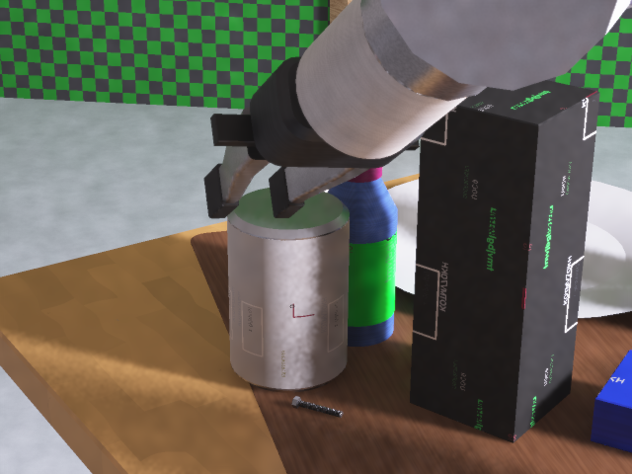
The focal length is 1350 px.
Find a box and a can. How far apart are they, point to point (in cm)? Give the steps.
Box: at (502, 255), depth ~ 74.1 cm
Can: at (288, 292), depth ~ 79.8 cm
Offset across the image ~ 12.0 cm
Depth offset = 79.8 - 74.1 = 5.7 cm
Straight-line distance = sqrt(offset across the image**2 + depth offset**2) = sqrt(12.0**2 + 5.7**2) = 13.3 cm
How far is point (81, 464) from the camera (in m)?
2.130
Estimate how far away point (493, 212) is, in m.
0.735
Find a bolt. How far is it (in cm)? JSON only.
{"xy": [315, 407], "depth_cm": 80.8}
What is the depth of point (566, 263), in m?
0.774
